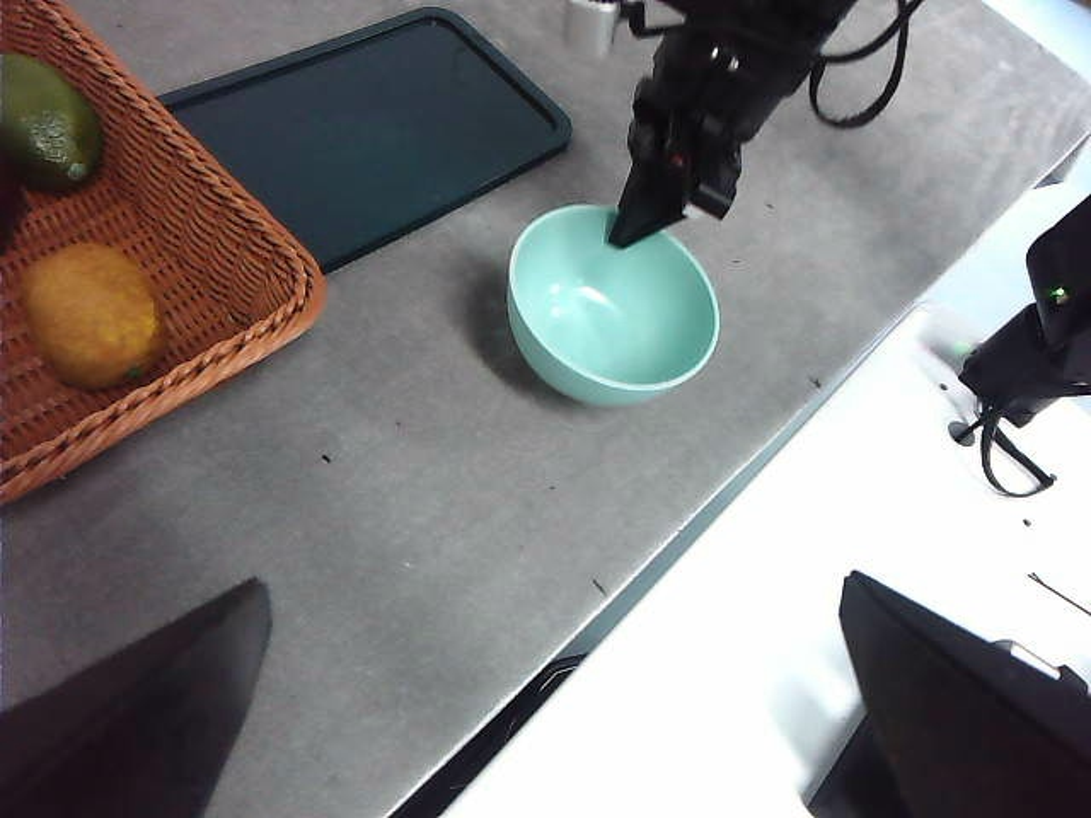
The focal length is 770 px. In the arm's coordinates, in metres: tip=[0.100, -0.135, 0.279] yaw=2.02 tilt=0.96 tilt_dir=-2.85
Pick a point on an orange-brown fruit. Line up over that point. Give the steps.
Orange-brown fruit: at (89, 314)
Spot straight below the gripper: (432, 807)
Offset right in the picture ≈ -0.175 m
Offset up in the picture ≈ 0.189 m
Picture right, in the arm's axes = (cos(yaw), sin(yaw)) = (cos(2.02), sin(2.02)) = (-0.434, 0.901)
Picture up, in the arm's axes = (-sin(yaw), cos(yaw)) = (-0.901, -0.434)
Move = offset right · picture right + offset up · picture up = -0.175 · (-0.434, 0.901) + 0.189 · (-0.901, -0.434) = (-0.094, -0.240) m
New position = tip + move = (0.100, -0.135) + (-0.094, -0.240) = (0.006, -0.375) m
Distance to move = √((-0.094)² + (-0.240)²) = 0.258 m
Lined up to begin with (within 0.02 m)? 0.258 ≥ 0.02, so no
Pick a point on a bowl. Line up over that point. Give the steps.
Bowl: at (612, 314)
Spot straight below the gripper: (432, 807)
Offset right in the picture ≈ 0.086 m
Offset up in the picture ≈ 0.270 m
Picture right, in the arm's axes = (cos(yaw), sin(yaw)) = (cos(2.02), sin(2.02)) = (-0.434, 0.901)
Picture up, in the arm's axes = (-sin(yaw), cos(yaw)) = (-0.901, -0.434)
Move = offset right · picture right + offset up · picture up = 0.086 · (-0.434, 0.901) + 0.270 · (-0.901, -0.434) = (-0.281, -0.040) m
New position = tip + move = (0.100, -0.135) + (-0.281, -0.040) = (-0.181, -0.175) m
Distance to move = √((-0.281)² + (-0.040)²) = 0.284 m
Lined up to begin with (within 0.02 m)? 0.284 ≥ 0.02, so no
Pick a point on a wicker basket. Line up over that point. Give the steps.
Wicker basket: at (173, 224)
Spot straight below the gripper: (432, 807)
Offset right in the picture ≈ -0.167 m
Offset up in the picture ≈ 0.278 m
Picture right, in the arm's axes = (cos(yaw), sin(yaw)) = (cos(2.02), sin(2.02)) = (-0.434, 0.901)
Picture up, in the arm's axes = (-sin(yaw), cos(yaw)) = (-0.901, -0.434)
Move = offset right · picture right + offset up · picture up = -0.167 · (-0.434, 0.901) + 0.278 · (-0.901, -0.434) = (-0.178, -0.271) m
New position = tip + move = (0.100, -0.135) + (-0.178, -0.271) = (-0.078, -0.406) m
Distance to move = √((-0.178)² + (-0.271)²) = 0.324 m
Lined up to begin with (within 0.02 m)? 0.324 ≥ 0.02, so no
